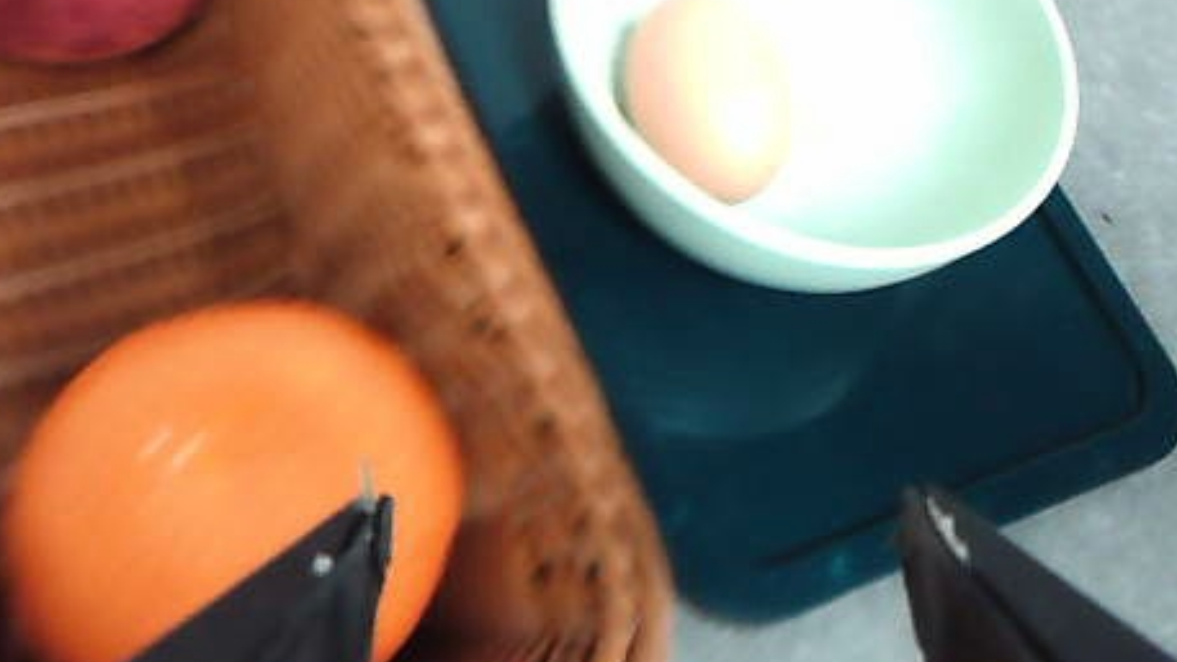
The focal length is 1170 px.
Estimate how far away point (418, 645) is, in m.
0.247
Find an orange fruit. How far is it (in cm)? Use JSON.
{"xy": [222, 428], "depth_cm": 19.9}
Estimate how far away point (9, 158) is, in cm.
27.6
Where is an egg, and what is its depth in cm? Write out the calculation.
Pixel: (704, 81)
Endpoints: (641, 20), (781, 160)
Size in the image = sqrt((781 - 641)**2 + (160 - 20)**2) = 198 px
Real size ~ 5.6 cm
Depth = focal length * real size / size in the image = 1170 * 5.6 / 198 = 33.1 cm
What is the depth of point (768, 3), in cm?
35.8
